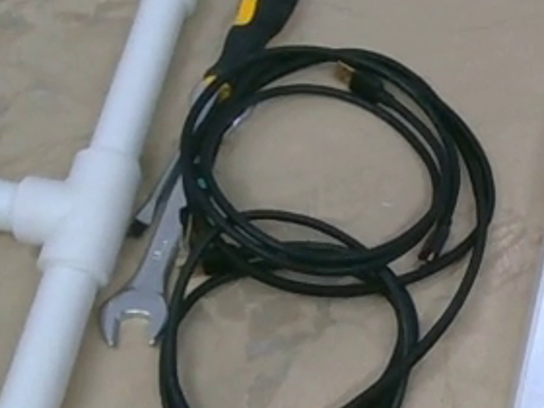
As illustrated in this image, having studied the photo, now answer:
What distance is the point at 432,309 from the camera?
429 millimetres

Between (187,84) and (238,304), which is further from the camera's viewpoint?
(187,84)

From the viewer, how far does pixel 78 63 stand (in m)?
0.53

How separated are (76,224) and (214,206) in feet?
0.21

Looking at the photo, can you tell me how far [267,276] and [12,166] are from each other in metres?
0.16

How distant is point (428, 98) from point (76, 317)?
0.23 m

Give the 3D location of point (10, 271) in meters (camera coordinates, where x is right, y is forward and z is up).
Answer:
(-0.126, 0.453, -0.035)

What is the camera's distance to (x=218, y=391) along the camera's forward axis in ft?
1.35

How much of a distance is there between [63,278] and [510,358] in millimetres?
220

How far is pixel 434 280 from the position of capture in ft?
1.44

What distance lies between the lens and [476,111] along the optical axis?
1.641ft

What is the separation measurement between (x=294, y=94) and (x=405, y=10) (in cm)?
10.0

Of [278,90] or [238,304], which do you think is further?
[278,90]

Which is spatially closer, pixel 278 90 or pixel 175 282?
pixel 175 282

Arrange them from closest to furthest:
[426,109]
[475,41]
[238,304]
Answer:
[238,304]
[426,109]
[475,41]

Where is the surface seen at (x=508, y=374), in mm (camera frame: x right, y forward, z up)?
(120, 409, -86)

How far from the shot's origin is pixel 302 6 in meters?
0.55

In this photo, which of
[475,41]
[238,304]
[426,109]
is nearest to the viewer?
[238,304]

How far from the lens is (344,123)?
0.50 meters

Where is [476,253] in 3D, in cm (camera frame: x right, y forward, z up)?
(10.8, 43.0, -2.5)

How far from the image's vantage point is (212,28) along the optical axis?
0.54m

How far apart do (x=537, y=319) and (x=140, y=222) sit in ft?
0.69

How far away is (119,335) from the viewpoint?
0.43 m
